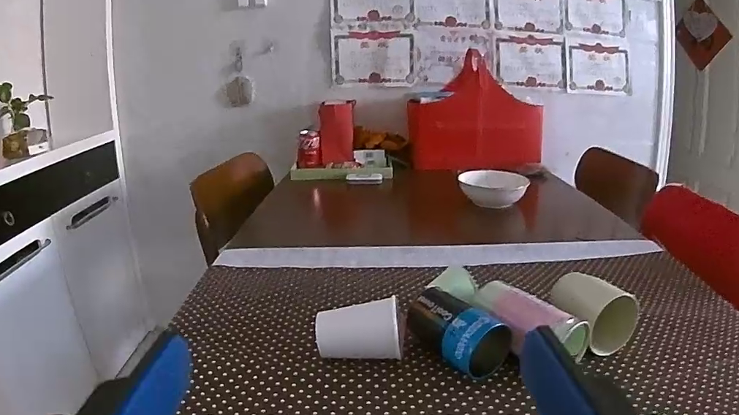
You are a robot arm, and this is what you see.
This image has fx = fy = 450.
Suppose the beige cup near [590, 298] is rotated so it points at the matte white cup near [362, 331]. Does it then point right or left in the camera's view? -> Left.
Imagine wiping the image blank with a sideways stroke beginning at the left border. Does the beige cup near [590, 298] vanish ahead of the centre point? -> No.
After a pan to centre the white bowl near [513, 186] that goes twice as far as needed, on which side of centre does the white bowl near [513, 186] end up, left or right? -> Left.
